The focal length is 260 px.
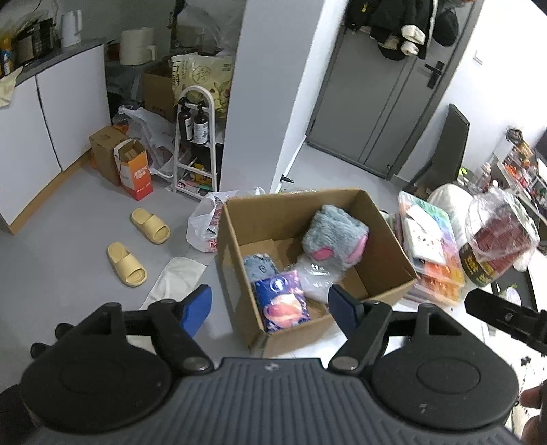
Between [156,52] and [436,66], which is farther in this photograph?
[156,52]

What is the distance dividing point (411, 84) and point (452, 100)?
315mm

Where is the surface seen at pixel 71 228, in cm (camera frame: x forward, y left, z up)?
(103.9, 105.3, 0.1)

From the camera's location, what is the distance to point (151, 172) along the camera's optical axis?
47.72 inches

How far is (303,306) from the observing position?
277mm

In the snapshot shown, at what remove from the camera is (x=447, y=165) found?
1286 mm

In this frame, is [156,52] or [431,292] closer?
[431,292]

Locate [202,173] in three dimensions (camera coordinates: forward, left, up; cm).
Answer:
(116.1, 32.6, 26.1)

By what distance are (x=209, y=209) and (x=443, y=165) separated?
1.443 m

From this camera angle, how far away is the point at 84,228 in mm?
1056

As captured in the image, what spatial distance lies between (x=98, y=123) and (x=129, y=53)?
495 millimetres

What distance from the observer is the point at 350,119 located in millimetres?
1657

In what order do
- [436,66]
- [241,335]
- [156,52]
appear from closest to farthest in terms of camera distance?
[241,335], [436,66], [156,52]

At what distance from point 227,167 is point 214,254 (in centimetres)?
39.6

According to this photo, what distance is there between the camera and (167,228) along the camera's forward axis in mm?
1133

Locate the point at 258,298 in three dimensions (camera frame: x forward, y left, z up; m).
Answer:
(0.280, 0.014, -0.078)

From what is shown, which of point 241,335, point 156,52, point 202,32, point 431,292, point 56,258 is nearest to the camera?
point 241,335

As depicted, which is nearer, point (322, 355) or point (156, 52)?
point (322, 355)

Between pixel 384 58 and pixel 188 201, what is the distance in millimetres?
1503

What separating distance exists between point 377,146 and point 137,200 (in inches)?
65.49

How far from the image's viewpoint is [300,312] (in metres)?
0.274

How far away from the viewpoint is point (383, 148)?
170.9 centimetres

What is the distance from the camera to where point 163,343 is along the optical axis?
68 mm
